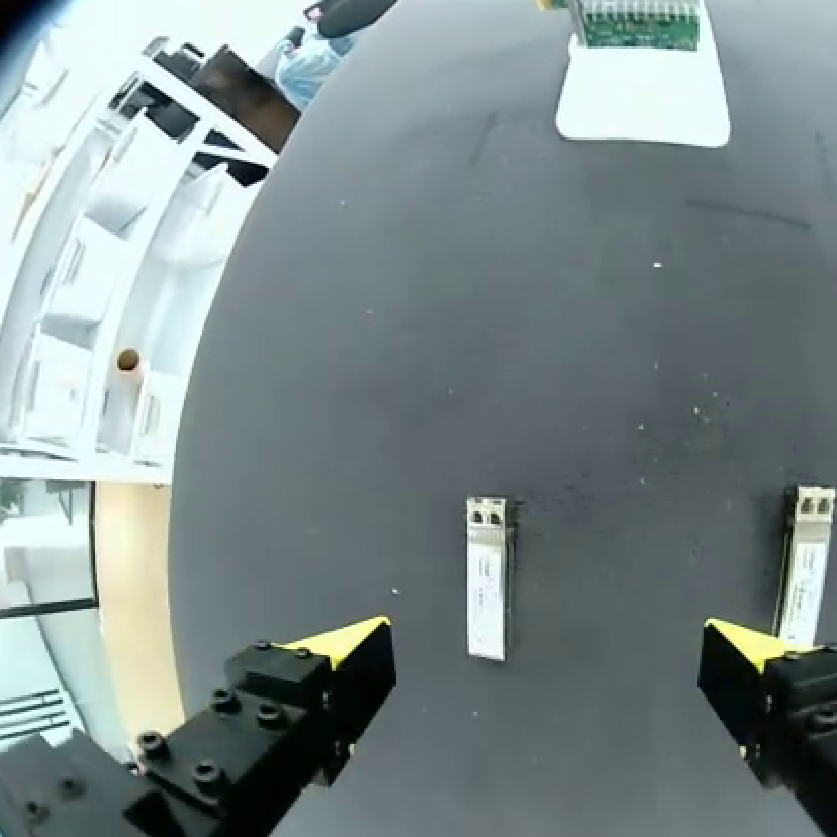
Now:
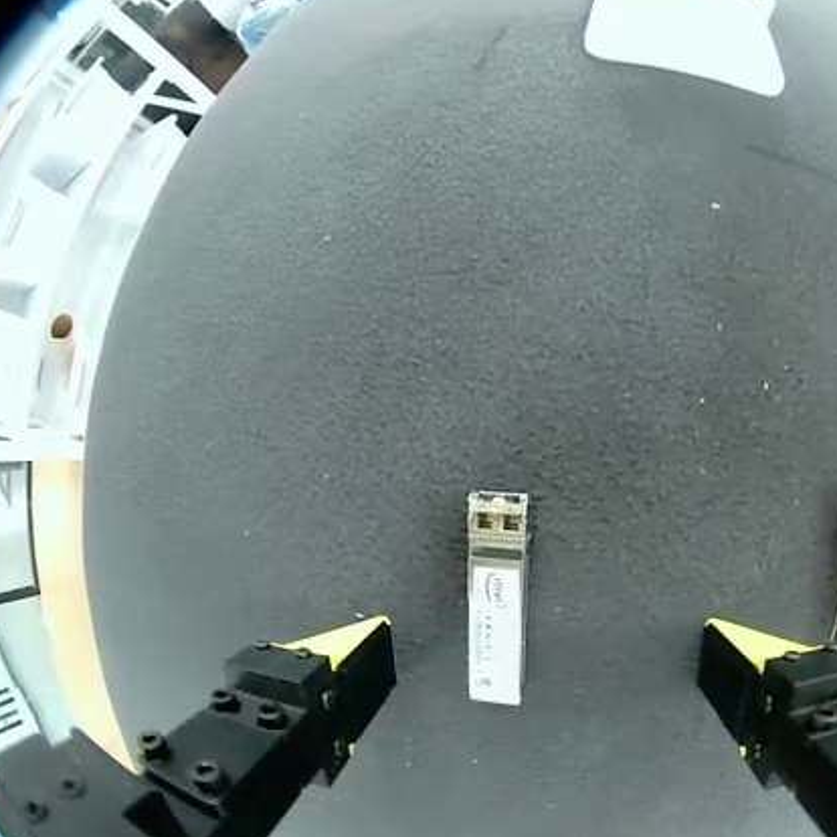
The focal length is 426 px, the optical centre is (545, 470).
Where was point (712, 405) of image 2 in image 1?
[650, 428]
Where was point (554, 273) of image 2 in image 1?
[528, 332]
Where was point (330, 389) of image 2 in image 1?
[365, 422]
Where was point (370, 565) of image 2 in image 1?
[392, 553]
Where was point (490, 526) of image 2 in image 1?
[481, 524]
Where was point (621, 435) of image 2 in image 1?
[576, 454]
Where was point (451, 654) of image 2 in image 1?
[450, 624]
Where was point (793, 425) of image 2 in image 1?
[723, 440]
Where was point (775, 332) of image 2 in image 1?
[707, 364]
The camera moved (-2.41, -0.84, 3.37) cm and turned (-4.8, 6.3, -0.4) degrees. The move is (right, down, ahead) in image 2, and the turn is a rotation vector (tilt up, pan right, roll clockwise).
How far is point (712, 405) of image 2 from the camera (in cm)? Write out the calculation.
In image 1: (650, 428)
Lens distortion: too large to triangulate
Estimated depth ≈ 10.4 cm
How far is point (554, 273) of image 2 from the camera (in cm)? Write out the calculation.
In image 1: (528, 332)
Lens distortion: too large to triangulate
Estimated depth ≈ 10.7 cm
